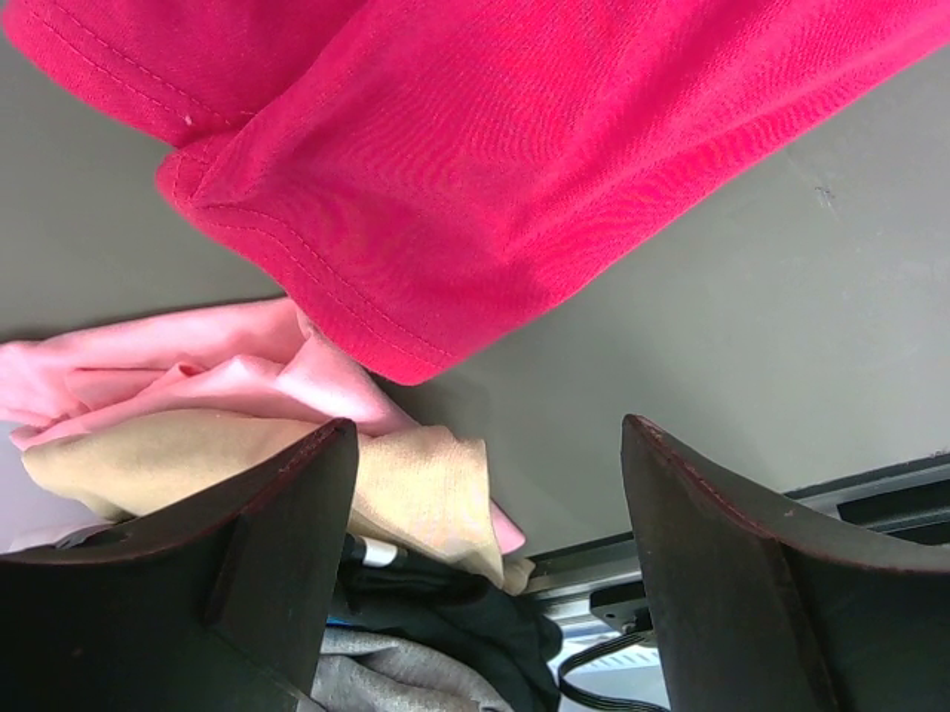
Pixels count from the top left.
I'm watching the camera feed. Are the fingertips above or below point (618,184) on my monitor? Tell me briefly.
In the shot, the fingertips are below point (618,184).
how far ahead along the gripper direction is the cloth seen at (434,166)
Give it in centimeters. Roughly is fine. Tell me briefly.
Roughly 5cm ahead of the tips.
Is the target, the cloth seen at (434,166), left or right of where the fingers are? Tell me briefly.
The answer is left.
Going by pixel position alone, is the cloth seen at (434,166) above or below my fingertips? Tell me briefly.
In the frame, the cloth seen at (434,166) is above the fingertips.
